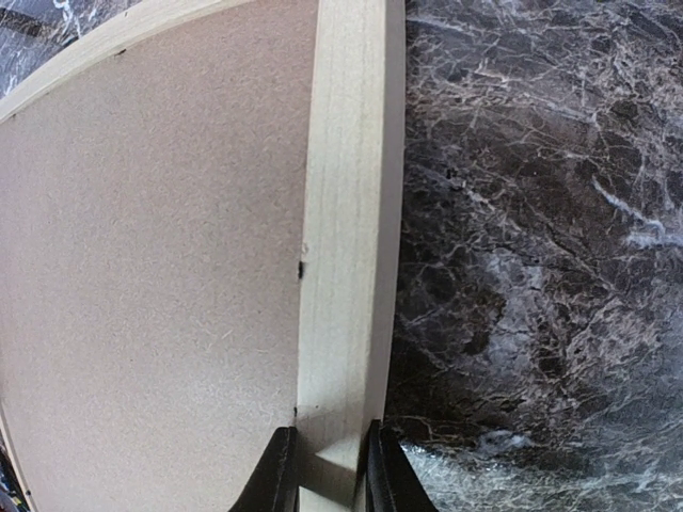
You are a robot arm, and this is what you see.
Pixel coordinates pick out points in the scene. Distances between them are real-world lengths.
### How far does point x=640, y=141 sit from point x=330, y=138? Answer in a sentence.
Point x=330, y=138 and point x=640, y=141 sit about 0.088 m from each other.

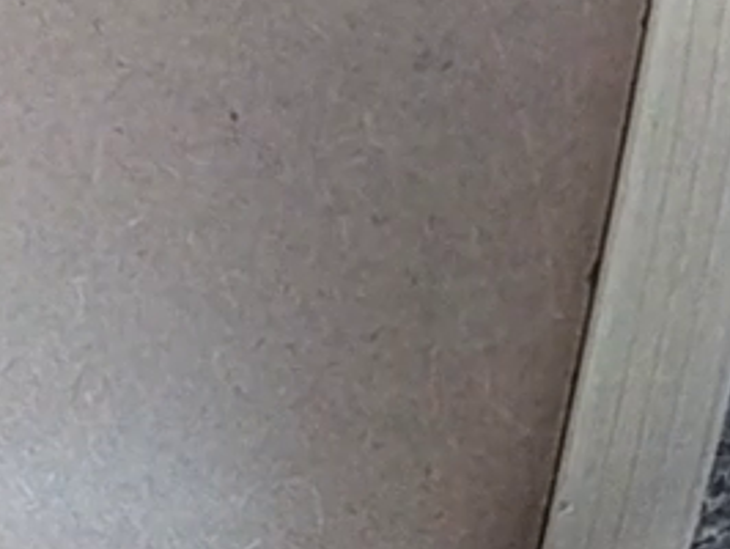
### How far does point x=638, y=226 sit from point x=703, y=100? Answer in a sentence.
Point x=703, y=100 and point x=638, y=226 sit about 0.016 m from each other.

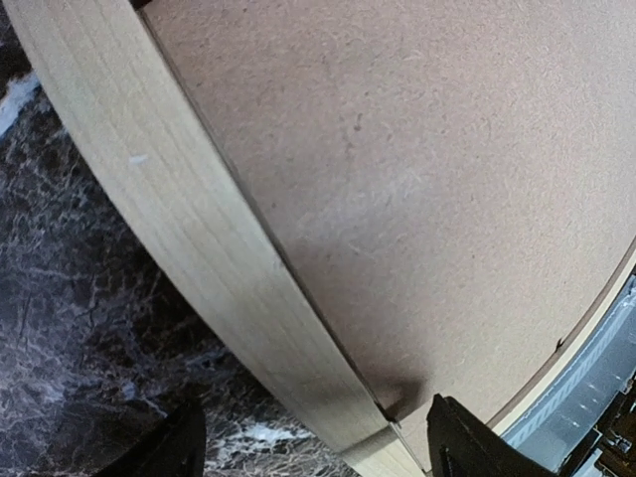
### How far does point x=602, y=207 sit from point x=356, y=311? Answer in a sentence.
Point x=356, y=311 and point x=602, y=207 sit about 0.141 m from each other.

